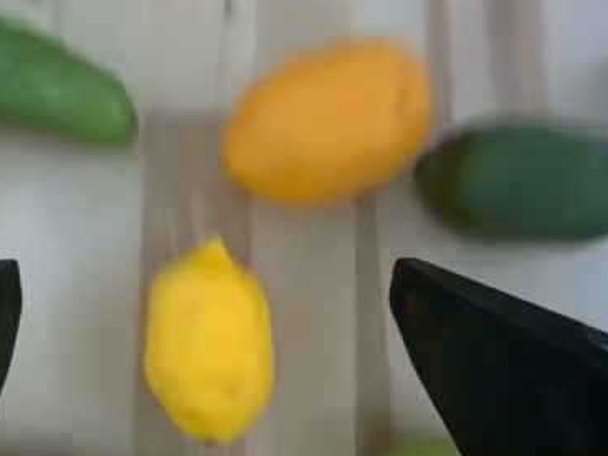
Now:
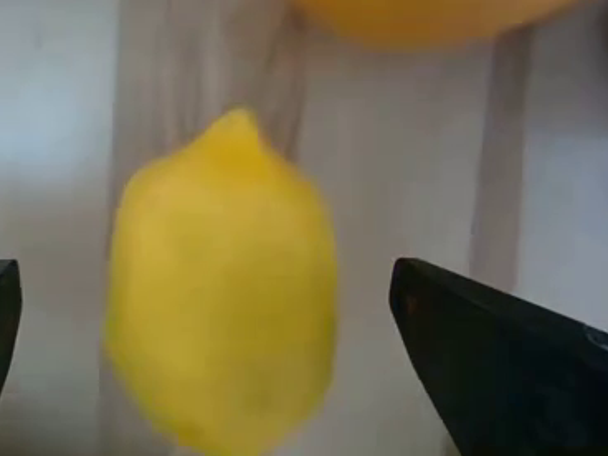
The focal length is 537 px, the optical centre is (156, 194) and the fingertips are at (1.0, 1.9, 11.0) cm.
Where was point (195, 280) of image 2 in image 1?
[194, 331]
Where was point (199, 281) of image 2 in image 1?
[196, 332]
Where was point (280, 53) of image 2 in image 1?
[235, 207]
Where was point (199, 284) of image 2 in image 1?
[197, 334]
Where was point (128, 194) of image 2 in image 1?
[156, 283]
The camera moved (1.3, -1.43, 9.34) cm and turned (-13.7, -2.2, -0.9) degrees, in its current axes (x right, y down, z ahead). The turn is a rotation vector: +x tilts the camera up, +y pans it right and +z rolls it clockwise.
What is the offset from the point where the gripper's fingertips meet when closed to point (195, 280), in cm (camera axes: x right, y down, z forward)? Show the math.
In image 1: (194, 331)
Lens distortion: small
With the camera's turn undone = (194, 331) rotated by (13.7, 2.2, 0.9) degrees = (212, 201)
Parallax in y = 201 - 280 = -79 px
Pixels from centre = 201 - 194 = 7 px
Depth = (focal length * move down - pixels from centre * move ahead) / parallax = (537 * (-1.43) - 7 * 9.34) / (-79) = (-767.91 - 65.38) / (-79) = -833.29 / (-79) = 10.5 cm
Right of the camera = (x - centre x) * depth / focal length = (195 - 156) * 10.5 / 537 = 0.8 cm
Down from the camera = (y - centre y) * depth / focal length = (280 - 194) * 10.5 / 537 = 1.7 cm
Offset = (right, down, depth) - fingertips = (0.8, 1.7, 10.5) - (1.0, 1.9, 11.0) = (-0.2, -0.2, -0.5) cm
Is that point where the fingertips would close? yes
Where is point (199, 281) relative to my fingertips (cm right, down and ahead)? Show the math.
In image 1: (196, 332)
Lens distortion: small
With the camera's turn undone = (196, 332) rotated by (13.7, 2.2, 0.9) degrees = (214, 202)
Parallax in y = 202 - 281 = -79 px
Pixels from centre = 202 - 194 = 8 px
Depth = (focal length * move down - pixels from centre * move ahead) / parallax = (537 * (-1.43) - 8 * 9.34) / (-79) = (-767.91 - 74.72) / (-79) = -842.63 / (-79) = 10.7 cm
Right of the camera = (x - centre x) * depth / focal length = (199 - 156) * 10.7 / 537 = 0.9 cm
Down from the camera = (y - centre y) * depth / focal length = (281 - 194) * 10.7 / 537 = 1.7 cm
Offset = (right, down, depth) - fingertips = (0.9, 1.7, 10.7) - (1.0, 1.9, 11.0) = (-0.1, -0.2, -0.3) cm
Is that point where the fingertips would close? yes
